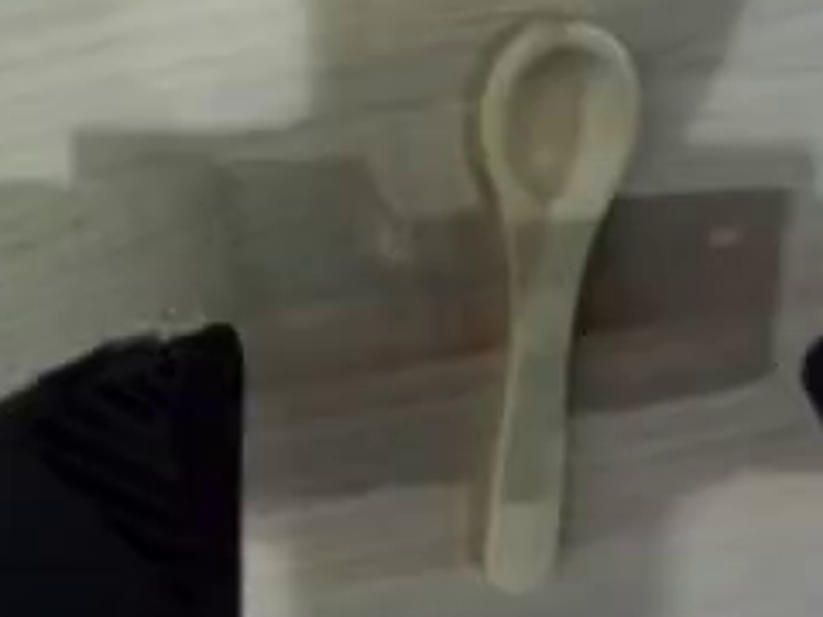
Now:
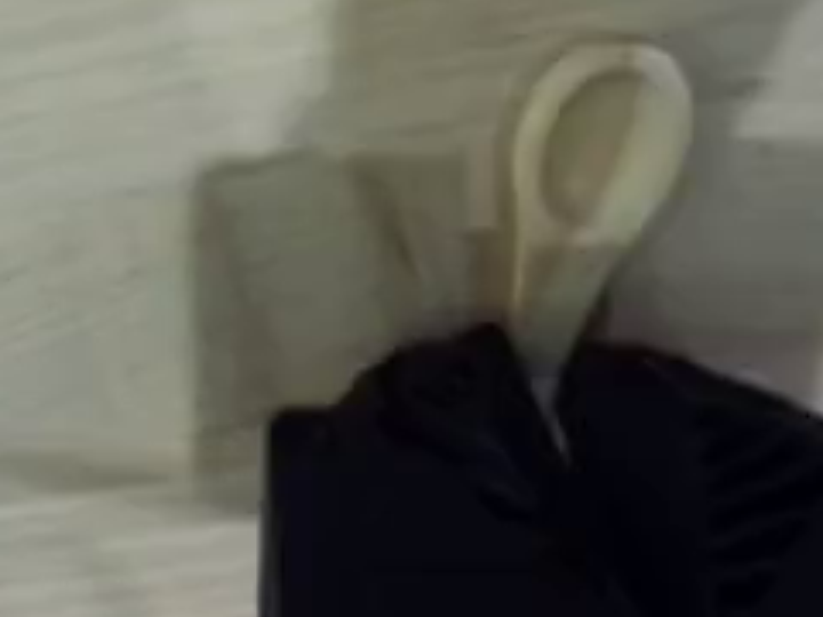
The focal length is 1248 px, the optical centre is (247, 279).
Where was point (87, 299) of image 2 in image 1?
[96, 268]
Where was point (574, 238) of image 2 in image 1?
[549, 210]
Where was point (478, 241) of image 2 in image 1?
[465, 213]
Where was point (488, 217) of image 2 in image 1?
[472, 190]
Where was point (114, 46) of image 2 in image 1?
[122, 26]
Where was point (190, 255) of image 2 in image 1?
[192, 224]
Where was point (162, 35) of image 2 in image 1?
[166, 16]
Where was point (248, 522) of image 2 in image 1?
hidden
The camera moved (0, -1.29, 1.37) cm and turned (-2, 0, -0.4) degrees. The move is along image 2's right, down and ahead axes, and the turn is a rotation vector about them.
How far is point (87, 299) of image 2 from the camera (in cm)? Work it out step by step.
Same point in image 1: (96, 268)
Lens distortion: small
Corrected for the turn = (96, 268) rotated by (2, 0, 0.4) degrees = (96, 223)
Shift in y = 223 - 299 = -76 px
Pixels from centre = 223 - 279 = -56 px
Depth = (focal length · move down - pixels from centre · move ahead) / shift = (1248 · (-1.29) - (-56) · 1.37) / (-76) = (-1609.92 - (-76.72)) / (-76) = -1533.2 / (-76) = 20.2 cm
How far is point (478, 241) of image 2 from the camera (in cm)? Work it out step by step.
Same point in image 1: (465, 213)
Lens distortion: small
Corrected for the turn = (465, 213) rotated by (2, 0, 0.4) degrees = (466, 171)
Shift in y = 171 - 241 = -70 px
Pixels from centre = 171 - 279 = -108 px
Depth = (focal length · move down - pixels from centre · move ahead) / shift = (1248 · (-1.29) - (-108) · 1.37) / (-70) = (-1609.92 - (-147.96)) / (-70) = -1461.96 / (-70) = 20.9 cm
